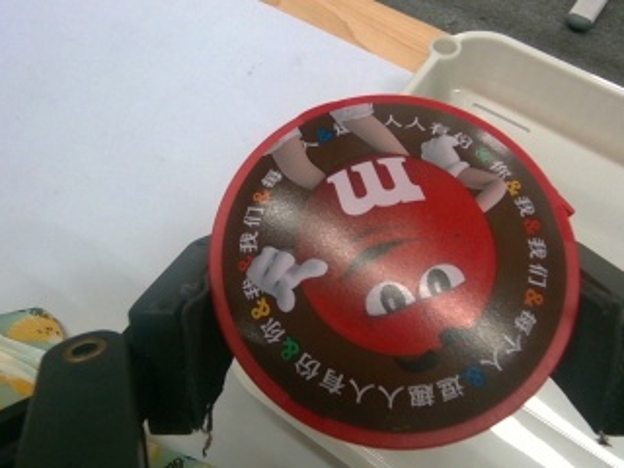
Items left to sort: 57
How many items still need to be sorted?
57 items
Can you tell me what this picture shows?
A black gripper is holding a round red tin with a cartoon candy character on its lid, above a white surface and a pale tray.
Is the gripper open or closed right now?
Partly open, gripping an object
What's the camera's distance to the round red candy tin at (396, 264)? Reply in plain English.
Its depth is about 7.5 centimetres.
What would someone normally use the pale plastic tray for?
Holding or carrying things
